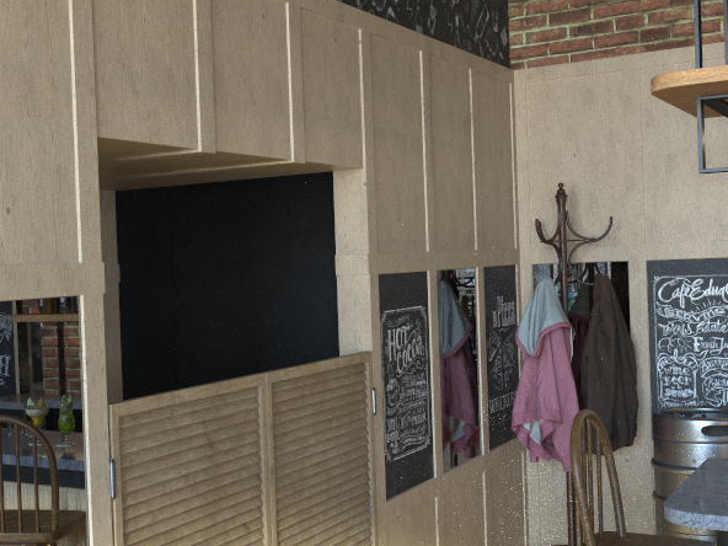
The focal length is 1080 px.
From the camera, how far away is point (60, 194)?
7.43 ft

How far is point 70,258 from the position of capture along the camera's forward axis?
2.29 metres

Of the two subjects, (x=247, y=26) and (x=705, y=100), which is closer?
(x=247, y=26)

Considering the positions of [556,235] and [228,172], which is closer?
[228,172]

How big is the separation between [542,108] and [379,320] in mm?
1757

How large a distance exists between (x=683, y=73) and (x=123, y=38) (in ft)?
5.03

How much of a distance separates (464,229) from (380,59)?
0.95 m

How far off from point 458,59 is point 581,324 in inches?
52.6

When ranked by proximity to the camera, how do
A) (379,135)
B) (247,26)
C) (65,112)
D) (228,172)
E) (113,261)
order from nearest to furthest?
1. (65,112)
2. (247,26)
3. (228,172)
4. (379,135)
5. (113,261)

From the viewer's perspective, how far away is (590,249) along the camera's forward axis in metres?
4.94

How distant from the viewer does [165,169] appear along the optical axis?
3271mm

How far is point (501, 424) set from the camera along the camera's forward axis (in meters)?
4.81

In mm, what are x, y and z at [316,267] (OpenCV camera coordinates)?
(-213, -25, 4866)

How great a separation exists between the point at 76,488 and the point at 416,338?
1.91 metres

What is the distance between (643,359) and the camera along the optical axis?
16.0 ft

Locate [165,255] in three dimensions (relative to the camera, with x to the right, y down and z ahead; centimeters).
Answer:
(-95, -9, 515)

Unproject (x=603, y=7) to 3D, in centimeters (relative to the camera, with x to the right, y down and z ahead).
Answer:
(101, -114, 490)

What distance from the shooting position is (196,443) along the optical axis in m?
2.71

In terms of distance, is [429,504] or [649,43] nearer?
[429,504]

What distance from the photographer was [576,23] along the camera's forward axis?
4.97 m

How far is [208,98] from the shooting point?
279cm

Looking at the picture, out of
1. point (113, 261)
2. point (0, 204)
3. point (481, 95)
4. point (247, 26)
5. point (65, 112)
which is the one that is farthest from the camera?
point (481, 95)

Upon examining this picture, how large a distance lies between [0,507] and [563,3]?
369 cm
